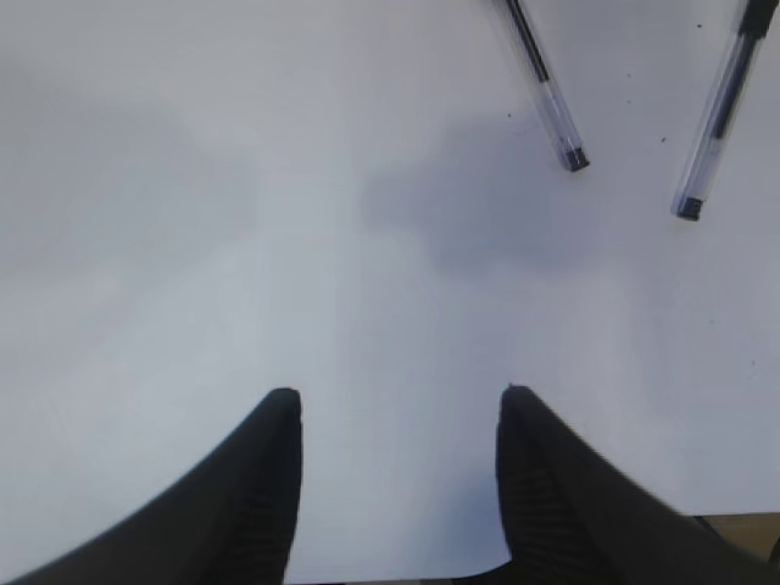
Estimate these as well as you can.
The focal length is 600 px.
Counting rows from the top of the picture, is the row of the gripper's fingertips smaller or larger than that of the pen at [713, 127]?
larger

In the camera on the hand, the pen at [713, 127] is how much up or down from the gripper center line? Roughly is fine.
37 mm up

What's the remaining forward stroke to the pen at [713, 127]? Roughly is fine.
~171 mm

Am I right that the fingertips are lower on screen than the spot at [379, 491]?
no

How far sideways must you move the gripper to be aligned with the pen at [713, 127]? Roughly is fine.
139 mm right

